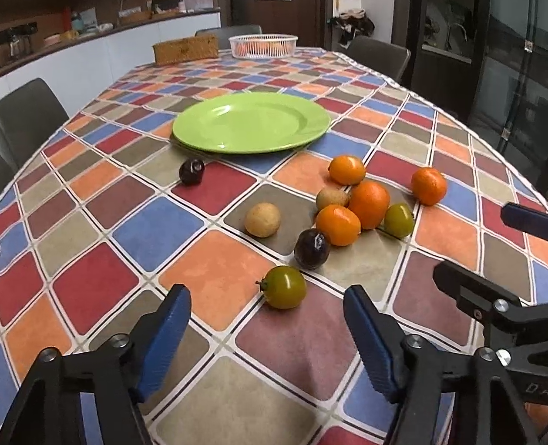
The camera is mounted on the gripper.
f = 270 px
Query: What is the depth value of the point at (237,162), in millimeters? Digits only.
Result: 296
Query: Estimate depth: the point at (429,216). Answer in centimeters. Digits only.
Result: 23.5
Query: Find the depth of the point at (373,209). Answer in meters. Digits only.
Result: 0.201
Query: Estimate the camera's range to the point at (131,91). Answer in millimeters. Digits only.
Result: 593
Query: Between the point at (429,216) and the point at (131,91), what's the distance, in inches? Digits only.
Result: 29.1
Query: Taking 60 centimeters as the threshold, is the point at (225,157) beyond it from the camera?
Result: no
